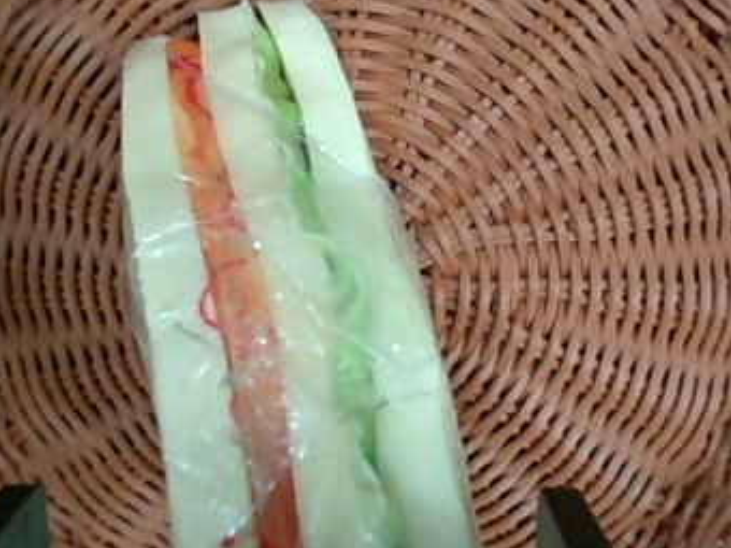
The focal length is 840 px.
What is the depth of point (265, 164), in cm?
16.5
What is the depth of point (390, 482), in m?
0.129
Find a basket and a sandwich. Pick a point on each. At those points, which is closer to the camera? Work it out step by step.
Basket: pixel (699, 136), depth ≈ 21.2 cm
Sandwich: pixel (291, 394), depth ≈ 13.3 cm
Compare the depths: 13.3 < 21.2
Closer: sandwich
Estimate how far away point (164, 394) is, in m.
0.138
